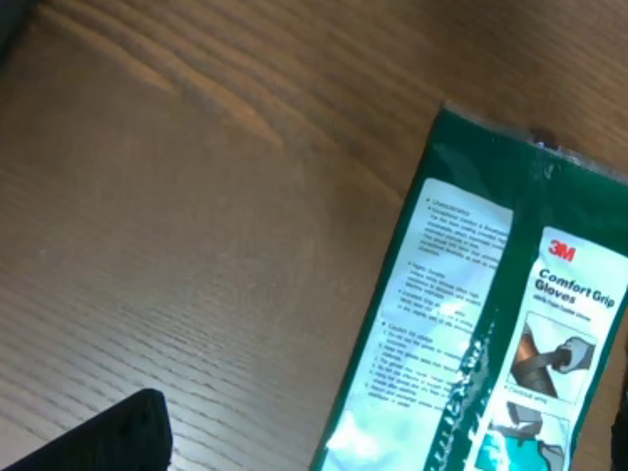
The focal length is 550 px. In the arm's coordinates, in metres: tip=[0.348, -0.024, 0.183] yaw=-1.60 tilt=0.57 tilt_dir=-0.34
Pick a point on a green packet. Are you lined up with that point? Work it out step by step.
Green packet: at (519, 247)
Where the gripper would land: (314, 325)
Offset right in the image ≈ 0.107 m
Offset up in the image ≈ 0.041 m
Image right, in the arm's axes = (cos(yaw), sin(yaw)) = (cos(-1.60), sin(-1.60)) = (-0.029, -1.000)
Image up, in the arm's axes = (-sin(yaw), cos(yaw)) = (1.000, -0.029)
Move = offset right × image right + offset up × image up = 0.107 × (-0.029, -1.000) + 0.041 × (1.000, -0.029) = (0.038, -0.108) m
New position = tip + move = (0.348, -0.024) + (0.038, -0.108) = (0.386, -0.132) m
Length of the move = √(0.038² + (-0.108)²) = 0.114 m
Lined up (within 0.02 m)? 0.114 ≥ 0.02, so no
